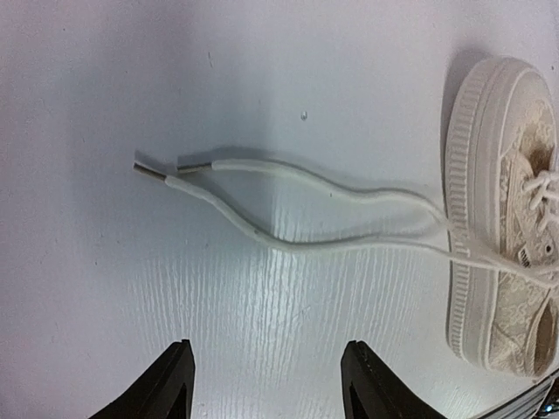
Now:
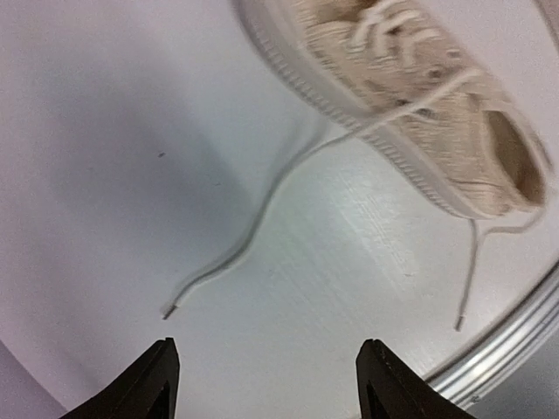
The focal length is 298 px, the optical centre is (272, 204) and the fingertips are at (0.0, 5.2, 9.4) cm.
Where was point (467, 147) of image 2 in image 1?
[529, 311]
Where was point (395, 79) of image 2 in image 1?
[529, 236]
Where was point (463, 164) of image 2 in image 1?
[516, 320]
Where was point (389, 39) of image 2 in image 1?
[541, 203]
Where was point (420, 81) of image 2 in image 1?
[539, 248]
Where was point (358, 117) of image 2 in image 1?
[478, 242]
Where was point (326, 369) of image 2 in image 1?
out of view
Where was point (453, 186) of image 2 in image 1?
[492, 331]
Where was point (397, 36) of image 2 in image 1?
[545, 204]
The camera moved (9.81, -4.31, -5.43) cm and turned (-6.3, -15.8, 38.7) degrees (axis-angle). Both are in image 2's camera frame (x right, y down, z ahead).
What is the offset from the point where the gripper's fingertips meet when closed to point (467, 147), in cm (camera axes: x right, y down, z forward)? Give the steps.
In image 1: (529, 311)
Lens distortion: too large to triangulate
Depth by eye: about 13.9 cm
Right of the camera: about 10.9 cm
Down from the camera: about -3.1 cm
Offset = (right, down, depth) - fingertips = (10.9, -3.1, 13.9) - (0.0, 5.2, 9.4) = (10.9, -8.3, 4.5) cm
Between the fingers? no
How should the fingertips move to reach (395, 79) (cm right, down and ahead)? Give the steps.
In image 1: (529, 236)
Lens distortion: too large to triangulate
Depth by eye: about 14.1 cm
Right of the camera: about 6.6 cm
Down from the camera: about -6.7 cm
Offset = (right, down, depth) - fingertips = (6.6, -6.7, 14.1) - (0.0, 5.2, 9.4) = (6.6, -11.9, 4.7) cm
Between the fingers? no
